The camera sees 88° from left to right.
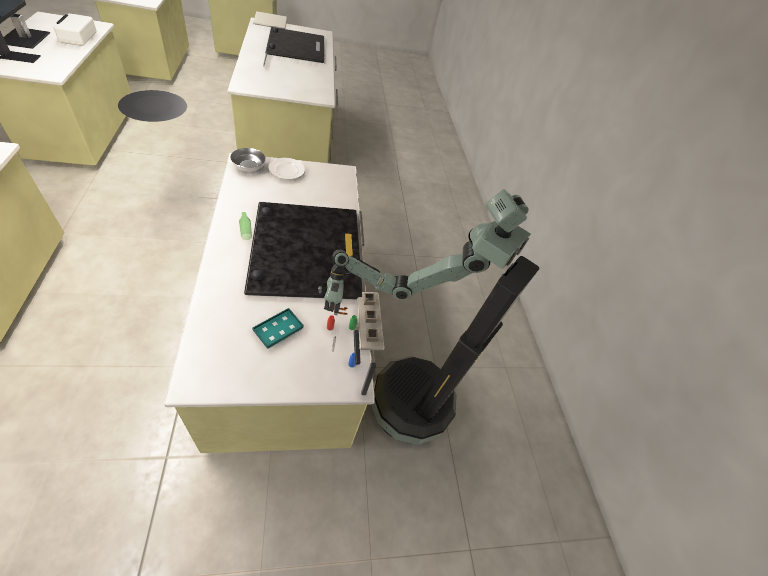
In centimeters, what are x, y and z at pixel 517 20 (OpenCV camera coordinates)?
(135.7, -271.9, 401.1)

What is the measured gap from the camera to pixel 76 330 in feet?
9.015

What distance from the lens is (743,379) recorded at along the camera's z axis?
71.92 inches

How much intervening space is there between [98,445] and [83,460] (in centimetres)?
9.7

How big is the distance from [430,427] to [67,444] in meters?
2.162

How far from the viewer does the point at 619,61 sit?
2651mm

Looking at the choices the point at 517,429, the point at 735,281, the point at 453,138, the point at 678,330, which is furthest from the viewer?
the point at 453,138

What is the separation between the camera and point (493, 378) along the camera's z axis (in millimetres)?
3130

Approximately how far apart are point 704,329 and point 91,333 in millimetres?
3752

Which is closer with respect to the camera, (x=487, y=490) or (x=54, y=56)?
(x=487, y=490)

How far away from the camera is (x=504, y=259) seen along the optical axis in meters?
1.517

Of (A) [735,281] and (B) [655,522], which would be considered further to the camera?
(B) [655,522]

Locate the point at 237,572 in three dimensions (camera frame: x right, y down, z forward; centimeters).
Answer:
(-77.6, 150.6, 208.9)

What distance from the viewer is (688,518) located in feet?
6.733

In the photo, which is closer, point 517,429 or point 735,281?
point 735,281

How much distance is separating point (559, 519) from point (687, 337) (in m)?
1.402

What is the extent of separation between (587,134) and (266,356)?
2738 mm

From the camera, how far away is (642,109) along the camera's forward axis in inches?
96.46

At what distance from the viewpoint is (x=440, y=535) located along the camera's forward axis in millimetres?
2373

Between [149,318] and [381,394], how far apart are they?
70.90 inches

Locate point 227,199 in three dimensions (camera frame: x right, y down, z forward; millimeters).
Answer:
(-1039, -587, 2619)

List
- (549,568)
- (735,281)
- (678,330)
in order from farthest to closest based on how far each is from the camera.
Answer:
(549,568), (678,330), (735,281)

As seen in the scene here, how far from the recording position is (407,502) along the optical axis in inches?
96.58
